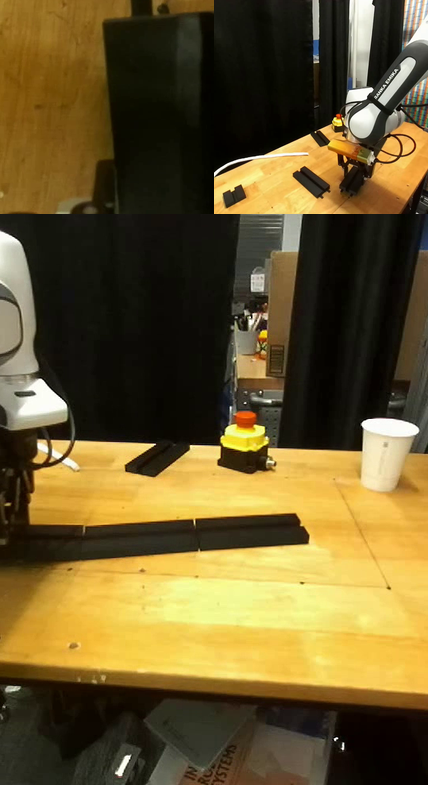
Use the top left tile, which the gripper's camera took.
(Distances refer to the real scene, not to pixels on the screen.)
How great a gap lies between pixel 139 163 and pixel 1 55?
7.3cm

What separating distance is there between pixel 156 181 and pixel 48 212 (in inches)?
2.30

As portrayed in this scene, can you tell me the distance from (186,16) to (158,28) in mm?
10

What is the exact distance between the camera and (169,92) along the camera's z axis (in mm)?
148

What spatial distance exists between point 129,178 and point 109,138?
2.6 centimetres

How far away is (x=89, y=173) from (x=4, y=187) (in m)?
0.04

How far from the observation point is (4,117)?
0.591 ft

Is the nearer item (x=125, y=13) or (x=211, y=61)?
(x=211, y=61)

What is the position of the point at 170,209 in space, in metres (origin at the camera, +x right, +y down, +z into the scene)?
(0.025, 0.041, 0.160)

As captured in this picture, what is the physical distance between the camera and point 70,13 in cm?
17.1

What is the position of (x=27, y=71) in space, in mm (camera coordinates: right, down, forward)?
(-33, -15, 176)

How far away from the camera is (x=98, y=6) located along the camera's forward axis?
17.0cm

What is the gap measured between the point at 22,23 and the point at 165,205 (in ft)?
0.31

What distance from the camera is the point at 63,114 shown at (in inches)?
7.03

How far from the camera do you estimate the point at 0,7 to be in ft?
0.56

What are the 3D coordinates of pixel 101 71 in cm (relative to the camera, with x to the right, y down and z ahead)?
(-0.2, -1.5, 17.4)

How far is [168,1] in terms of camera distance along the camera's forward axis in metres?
0.17

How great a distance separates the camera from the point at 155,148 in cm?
15.5

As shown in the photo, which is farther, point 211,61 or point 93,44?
point 93,44

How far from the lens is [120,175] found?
0.521 ft
